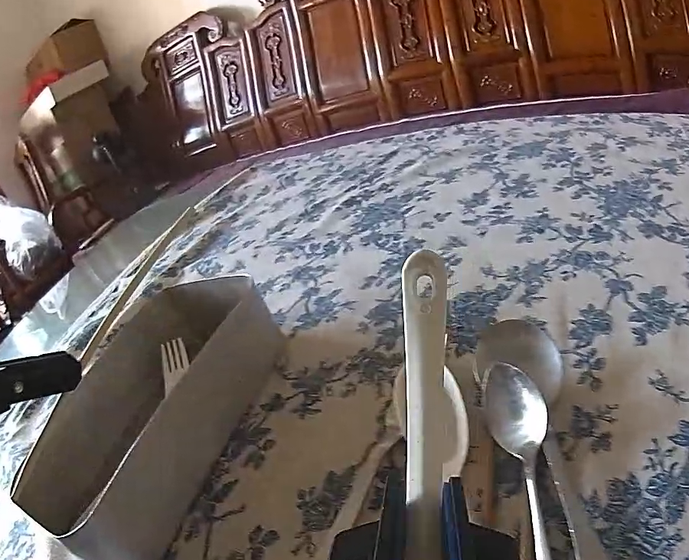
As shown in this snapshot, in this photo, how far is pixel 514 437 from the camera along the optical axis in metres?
0.186

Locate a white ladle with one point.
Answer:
(424, 351)

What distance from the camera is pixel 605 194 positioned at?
1.181 ft

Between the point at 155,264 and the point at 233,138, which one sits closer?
the point at 155,264

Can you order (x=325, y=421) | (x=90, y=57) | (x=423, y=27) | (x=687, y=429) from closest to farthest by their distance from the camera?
(x=687, y=429), (x=325, y=421), (x=423, y=27), (x=90, y=57)

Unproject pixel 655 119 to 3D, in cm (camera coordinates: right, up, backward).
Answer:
(38.4, 23.2, -49.3)

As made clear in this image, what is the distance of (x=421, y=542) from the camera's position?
9.6cm

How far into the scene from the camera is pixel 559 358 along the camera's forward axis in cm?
20.9

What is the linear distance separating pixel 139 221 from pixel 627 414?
1.000 metres

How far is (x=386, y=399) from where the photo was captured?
0.821 feet

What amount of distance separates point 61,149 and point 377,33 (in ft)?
4.594

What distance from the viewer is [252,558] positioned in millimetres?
194

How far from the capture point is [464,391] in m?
0.233

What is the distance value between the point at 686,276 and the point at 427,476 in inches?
9.31

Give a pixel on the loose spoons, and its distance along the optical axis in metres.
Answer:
[522, 397], 0.189 metres

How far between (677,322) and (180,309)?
354 mm

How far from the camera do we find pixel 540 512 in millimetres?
158

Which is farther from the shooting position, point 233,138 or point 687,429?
point 233,138

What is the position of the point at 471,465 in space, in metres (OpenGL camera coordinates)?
(0.056, -0.082, -0.192)
